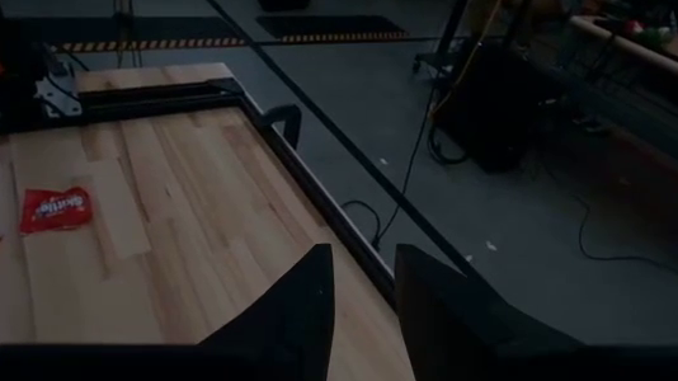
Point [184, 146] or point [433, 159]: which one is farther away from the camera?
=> point [433, 159]
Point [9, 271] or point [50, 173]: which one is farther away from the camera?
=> point [50, 173]
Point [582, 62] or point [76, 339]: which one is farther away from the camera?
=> point [582, 62]
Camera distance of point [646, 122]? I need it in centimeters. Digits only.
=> 230.4
